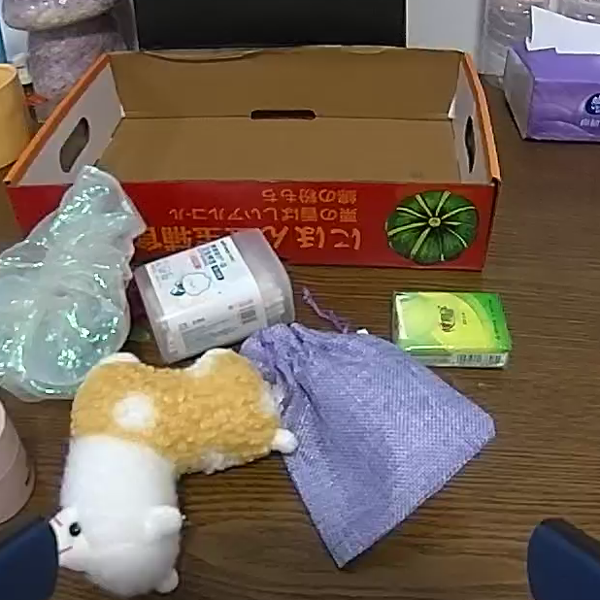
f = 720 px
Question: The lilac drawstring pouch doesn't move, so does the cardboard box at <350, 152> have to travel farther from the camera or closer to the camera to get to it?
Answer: closer

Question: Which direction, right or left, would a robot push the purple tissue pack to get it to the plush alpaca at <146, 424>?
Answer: left

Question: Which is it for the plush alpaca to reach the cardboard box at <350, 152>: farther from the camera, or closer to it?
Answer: farther

